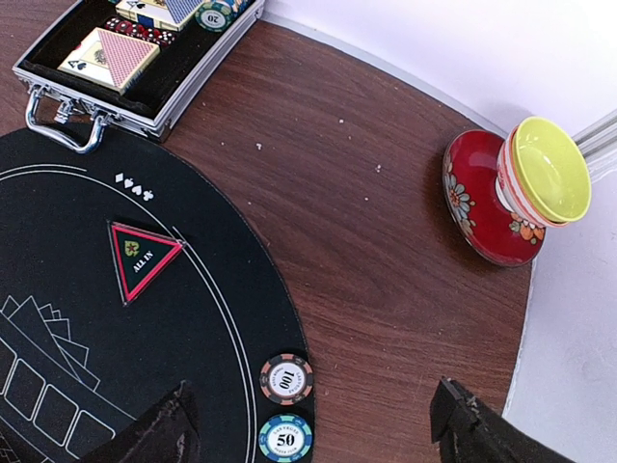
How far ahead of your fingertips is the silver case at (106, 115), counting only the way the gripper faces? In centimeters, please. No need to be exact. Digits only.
18
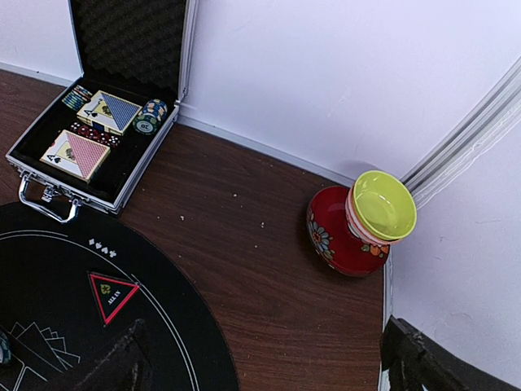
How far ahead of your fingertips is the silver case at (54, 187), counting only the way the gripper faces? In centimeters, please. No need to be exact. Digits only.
20
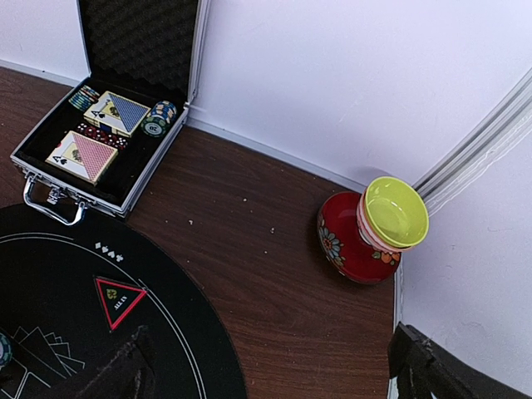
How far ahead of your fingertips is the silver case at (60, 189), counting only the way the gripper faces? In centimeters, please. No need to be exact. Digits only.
21
